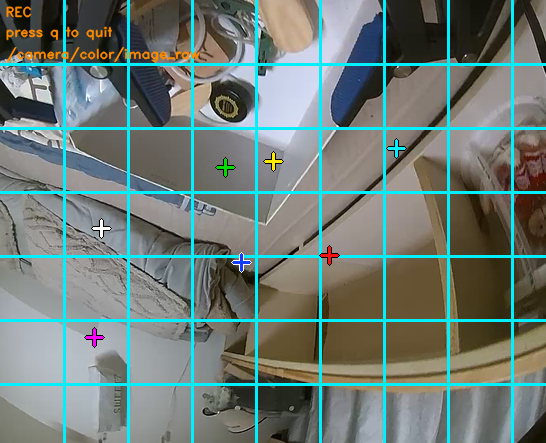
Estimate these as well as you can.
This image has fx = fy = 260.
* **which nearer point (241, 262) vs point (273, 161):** Point (273, 161).
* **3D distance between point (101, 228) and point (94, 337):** 0.59 m.
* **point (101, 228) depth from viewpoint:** 0.61 m.
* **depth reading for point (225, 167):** 0.30 m.
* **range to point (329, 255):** 0.59 m.
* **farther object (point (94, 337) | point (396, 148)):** Point (94, 337).
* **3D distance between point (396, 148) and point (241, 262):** 0.57 m.
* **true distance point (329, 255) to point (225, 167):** 0.38 m.
